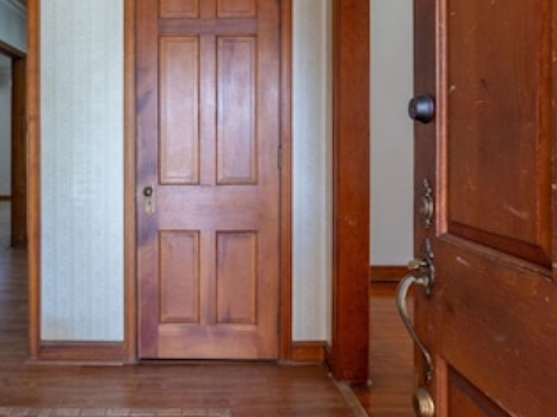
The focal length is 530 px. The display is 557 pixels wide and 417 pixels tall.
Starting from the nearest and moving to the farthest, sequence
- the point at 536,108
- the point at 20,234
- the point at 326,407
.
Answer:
1. the point at 536,108
2. the point at 326,407
3. the point at 20,234

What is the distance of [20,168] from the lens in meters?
5.77

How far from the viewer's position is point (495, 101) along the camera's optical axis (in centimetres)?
78

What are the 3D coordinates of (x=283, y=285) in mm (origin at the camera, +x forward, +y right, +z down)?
(2905, 8, 394)

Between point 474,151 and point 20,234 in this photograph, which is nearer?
point 474,151

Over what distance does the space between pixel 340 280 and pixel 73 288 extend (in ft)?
4.53

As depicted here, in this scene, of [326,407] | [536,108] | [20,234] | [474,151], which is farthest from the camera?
[20,234]

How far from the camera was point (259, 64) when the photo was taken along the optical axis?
2745 millimetres

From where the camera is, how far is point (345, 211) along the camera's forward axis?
2.67 metres

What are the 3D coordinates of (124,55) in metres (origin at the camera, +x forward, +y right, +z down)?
(2.63, -0.81, -0.80)

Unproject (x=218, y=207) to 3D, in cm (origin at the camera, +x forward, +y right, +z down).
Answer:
(281, -33, -1)

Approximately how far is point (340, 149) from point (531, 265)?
1.94m

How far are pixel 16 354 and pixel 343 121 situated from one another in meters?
2.13

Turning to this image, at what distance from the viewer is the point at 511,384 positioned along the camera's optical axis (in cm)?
78

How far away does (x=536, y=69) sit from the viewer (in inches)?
27.6

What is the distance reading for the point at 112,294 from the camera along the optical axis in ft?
9.15

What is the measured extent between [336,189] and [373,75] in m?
2.01

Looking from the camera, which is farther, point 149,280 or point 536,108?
point 149,280

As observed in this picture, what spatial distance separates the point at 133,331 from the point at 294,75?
5.24 ft

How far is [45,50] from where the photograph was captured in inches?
101

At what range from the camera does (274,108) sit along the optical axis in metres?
2.79

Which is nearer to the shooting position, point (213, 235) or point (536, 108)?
point (536, 108)

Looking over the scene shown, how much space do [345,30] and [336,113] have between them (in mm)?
400
